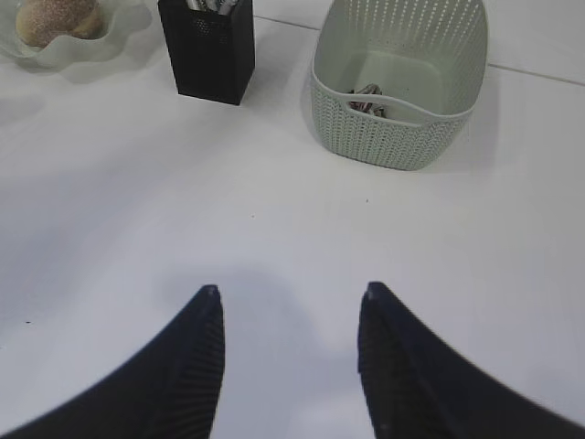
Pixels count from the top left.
<question>Of the two, the surface at (57,379) and the surface at (171,95), which is closest to the camera?
[A] the surface at (171,95)
[B] the surface at (57,379)</question>
<answer>B</answer>
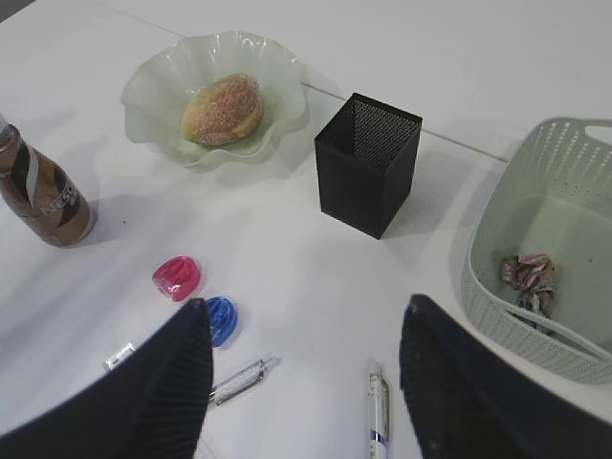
<question>Of the two, the surface at (134,307) and the surface at (319,109), which is closest to the camera?
[A] the surface at (134,307)
[B] the surface at (319,109)</question>
<answer>A</answer>
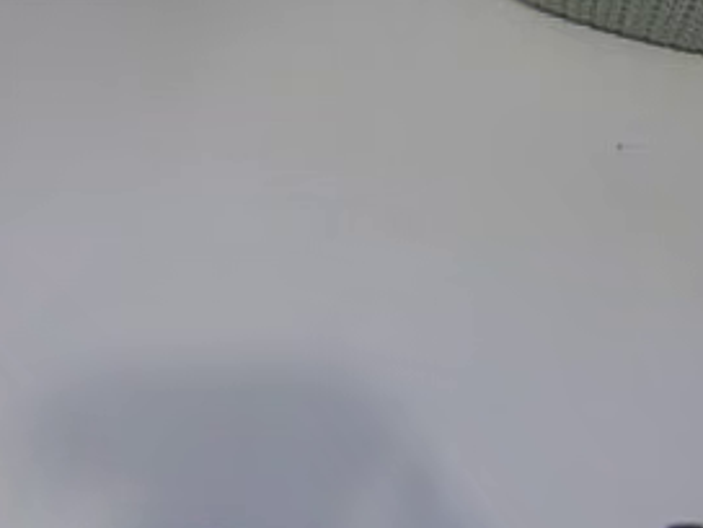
<question>Of the two, the surface at (381,63) and the surface at (189,386), which is closest to the camera?
[A] the surface at (381,63)
[B] the surface at (189,386)</question>
<answer>B</answer>
